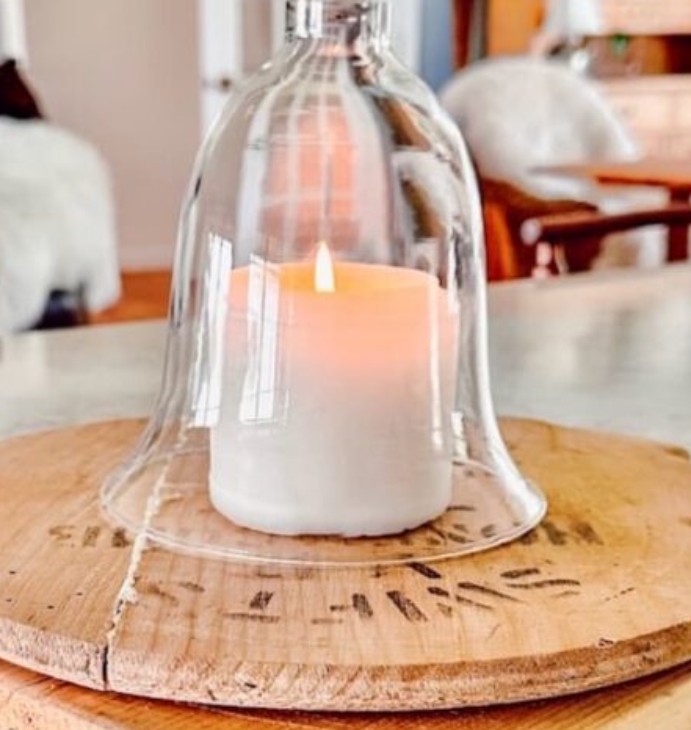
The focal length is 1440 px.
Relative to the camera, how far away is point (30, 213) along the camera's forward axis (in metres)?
2.41

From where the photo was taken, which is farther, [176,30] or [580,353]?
[176,30]

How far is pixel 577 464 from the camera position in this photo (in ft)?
2.02

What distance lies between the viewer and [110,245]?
2833mm

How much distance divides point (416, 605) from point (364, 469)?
7 cm

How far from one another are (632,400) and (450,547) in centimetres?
41

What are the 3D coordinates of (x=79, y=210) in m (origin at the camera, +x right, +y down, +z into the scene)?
(-0.48, -0.28, 2.61)

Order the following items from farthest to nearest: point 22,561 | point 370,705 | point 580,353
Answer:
1. point 580,353
2. point 22,561
3. point 370,705

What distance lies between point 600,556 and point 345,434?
0.10 meters

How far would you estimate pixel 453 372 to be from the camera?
0.56m

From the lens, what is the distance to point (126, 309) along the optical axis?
17.1 ft

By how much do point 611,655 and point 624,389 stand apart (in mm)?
506

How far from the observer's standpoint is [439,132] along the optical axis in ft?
2.12

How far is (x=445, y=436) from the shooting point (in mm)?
539

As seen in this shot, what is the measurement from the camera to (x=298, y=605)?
1.48 ft

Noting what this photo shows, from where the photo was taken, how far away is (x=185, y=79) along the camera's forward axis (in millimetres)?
6033

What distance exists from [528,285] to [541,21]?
4.41m

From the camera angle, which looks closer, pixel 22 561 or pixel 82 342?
pixel 22 561

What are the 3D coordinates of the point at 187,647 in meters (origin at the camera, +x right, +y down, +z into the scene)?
(-0.05, 0.08, 0.42)

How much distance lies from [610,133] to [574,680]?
11.8ft

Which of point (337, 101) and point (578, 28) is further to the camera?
point (578, 28)

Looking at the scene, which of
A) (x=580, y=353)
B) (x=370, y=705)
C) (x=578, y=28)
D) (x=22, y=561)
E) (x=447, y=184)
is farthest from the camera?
(x=578, y=28)

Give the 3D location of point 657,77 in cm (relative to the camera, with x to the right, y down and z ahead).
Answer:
(126, -116, 599)
